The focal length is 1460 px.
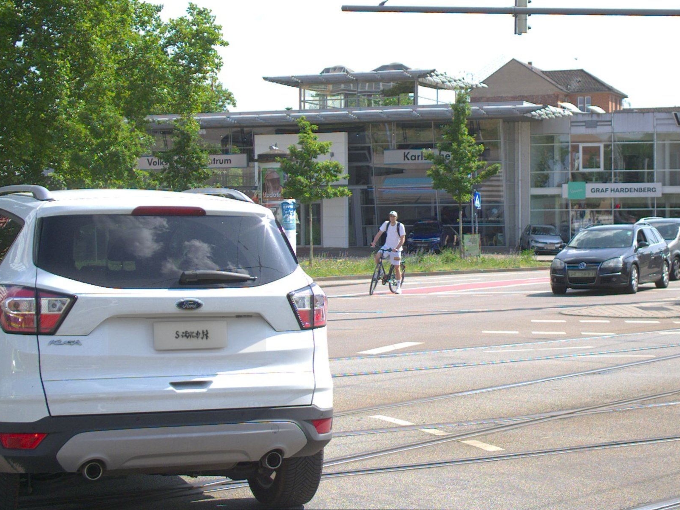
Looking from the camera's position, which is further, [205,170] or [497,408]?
[205,170]

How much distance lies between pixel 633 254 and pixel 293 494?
23.2 meters

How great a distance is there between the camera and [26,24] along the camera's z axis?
52.5 m

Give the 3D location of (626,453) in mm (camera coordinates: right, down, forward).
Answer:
(1846, 1274, 9413)

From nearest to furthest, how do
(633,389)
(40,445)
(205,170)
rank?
(40,445) → (633,389) → (205,170)

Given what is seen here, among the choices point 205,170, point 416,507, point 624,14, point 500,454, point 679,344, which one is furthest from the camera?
point 205,170

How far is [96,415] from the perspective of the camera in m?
6.17

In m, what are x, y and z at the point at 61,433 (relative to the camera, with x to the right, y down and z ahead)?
(-1.18, 0.75, 6.18)

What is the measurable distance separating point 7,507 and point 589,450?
4.50 meters

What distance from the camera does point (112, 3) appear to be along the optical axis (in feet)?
163

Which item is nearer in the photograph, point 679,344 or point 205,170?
point 679,344

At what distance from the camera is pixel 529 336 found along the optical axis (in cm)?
1904

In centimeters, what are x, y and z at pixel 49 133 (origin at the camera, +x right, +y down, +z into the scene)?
(-1177, -491, 5900)

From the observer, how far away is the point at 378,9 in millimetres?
31026

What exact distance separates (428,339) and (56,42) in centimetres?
3897

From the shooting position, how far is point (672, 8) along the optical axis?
27.5 m

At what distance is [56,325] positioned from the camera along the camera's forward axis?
20.8 ft

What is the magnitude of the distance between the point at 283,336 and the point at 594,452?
3743mm

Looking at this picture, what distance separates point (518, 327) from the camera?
2036 centimetres

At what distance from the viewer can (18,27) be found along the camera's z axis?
49.9 meters

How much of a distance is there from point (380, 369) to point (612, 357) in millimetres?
2865

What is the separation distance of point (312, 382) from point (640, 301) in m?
19.6

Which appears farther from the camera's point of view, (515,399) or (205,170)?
(205,170)
